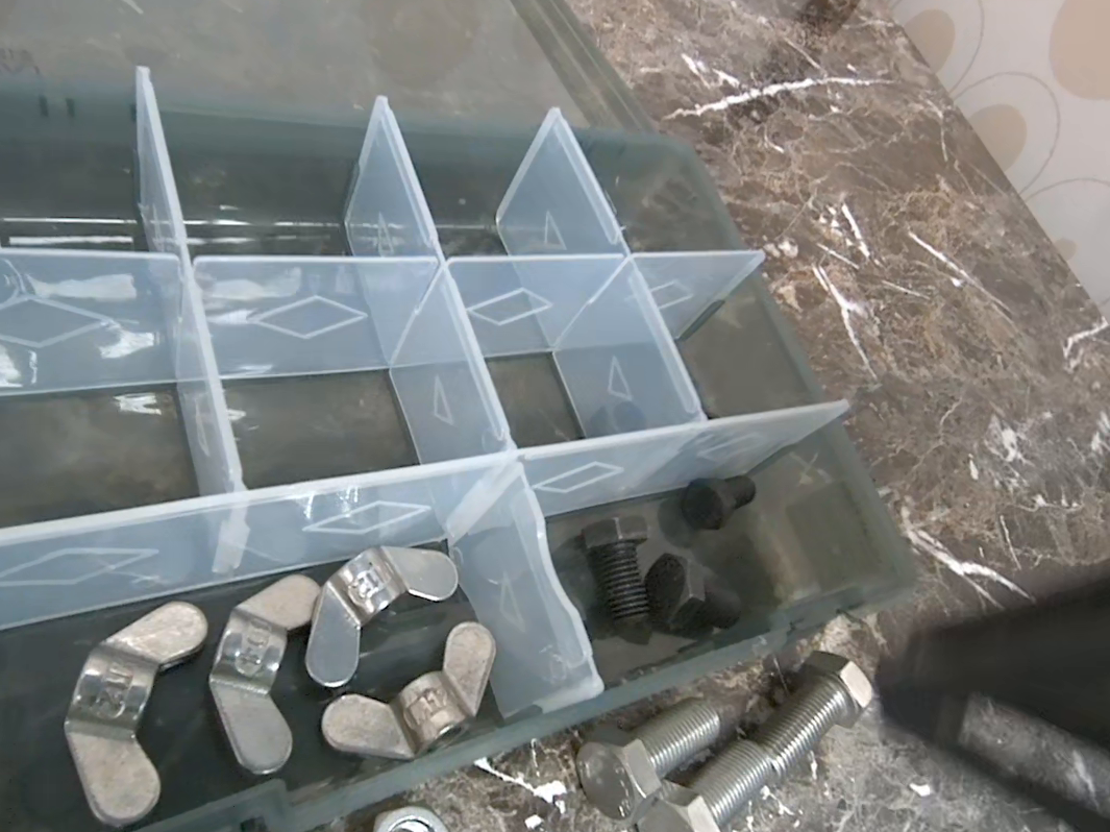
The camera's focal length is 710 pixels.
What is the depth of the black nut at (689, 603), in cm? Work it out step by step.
Real size ~ 3.4 cm
Edge pixels: (646, 574), (725, 627)
Apparent size = sqrt((725 - 646)**2 + (627 - 574)**2) = 95 px
Distance from the camera = focal length * real size / apparent size = 710 * 3.4 / 95 = 25.4 cm
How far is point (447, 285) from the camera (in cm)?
20.8
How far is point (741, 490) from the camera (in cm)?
28.5
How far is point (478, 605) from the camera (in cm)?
22.1
